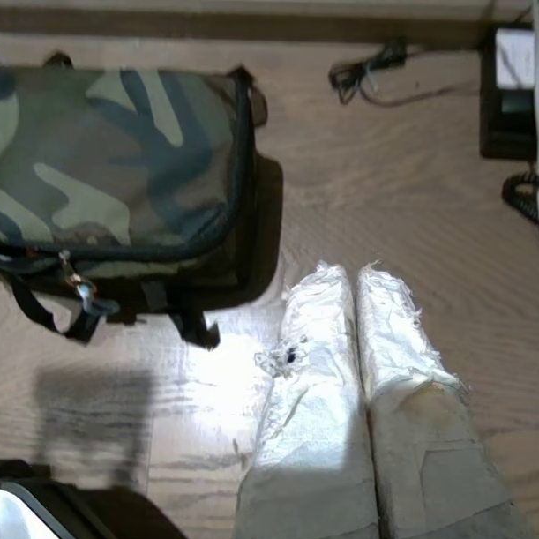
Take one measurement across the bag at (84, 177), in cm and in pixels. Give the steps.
True size ≈ 30.2 cm
Edge pixels: (71, 338), (93, 69)
Size in pixels = √((93 − 71)² + (338 − 69)²) = 270 px
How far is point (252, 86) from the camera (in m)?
0.737
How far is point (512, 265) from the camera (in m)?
0.708
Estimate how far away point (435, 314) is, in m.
0.697
